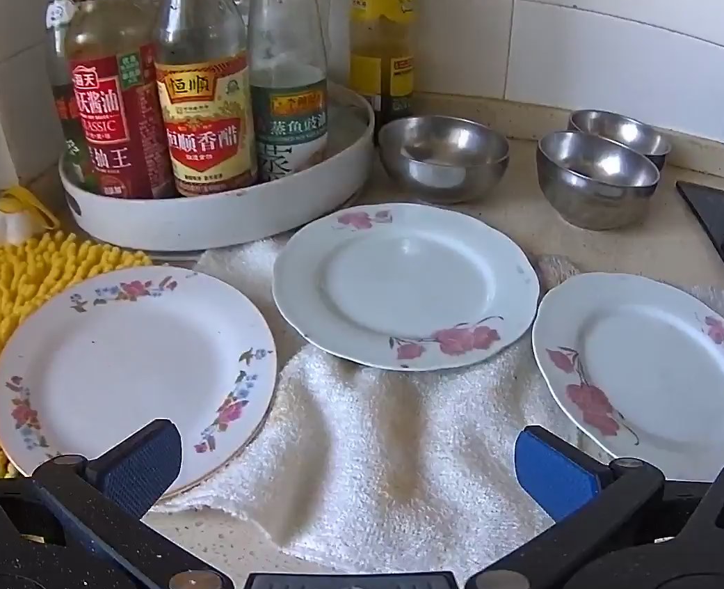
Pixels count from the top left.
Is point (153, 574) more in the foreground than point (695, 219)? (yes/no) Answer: yes
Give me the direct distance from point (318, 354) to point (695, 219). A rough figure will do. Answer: approx 0.41 meters
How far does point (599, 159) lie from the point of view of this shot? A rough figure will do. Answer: Roughly 0.44 meters from the viewpoint.
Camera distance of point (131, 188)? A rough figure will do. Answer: Roughly 0.34 meters from the viewpoint.
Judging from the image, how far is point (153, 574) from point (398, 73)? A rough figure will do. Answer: About 0.50 meters, straight-line.
